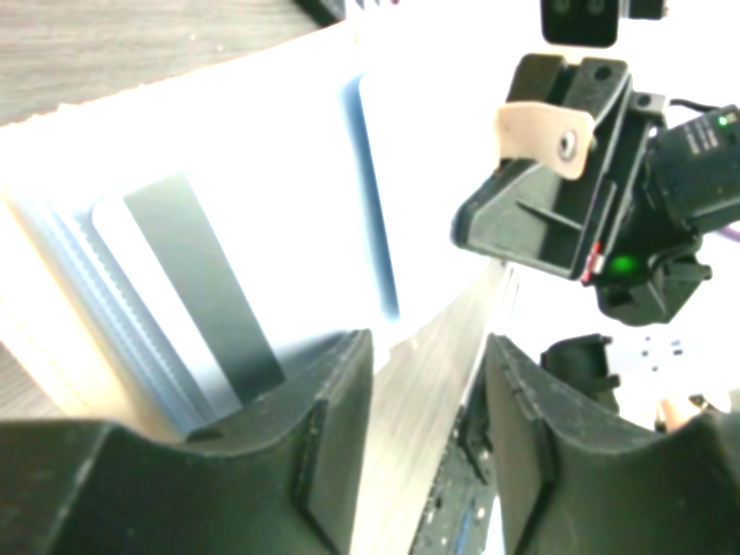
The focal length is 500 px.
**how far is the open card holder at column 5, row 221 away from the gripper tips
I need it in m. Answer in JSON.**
{"value_m": 0.100}

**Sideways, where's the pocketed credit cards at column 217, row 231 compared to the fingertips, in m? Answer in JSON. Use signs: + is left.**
{"left_m": 0.042}

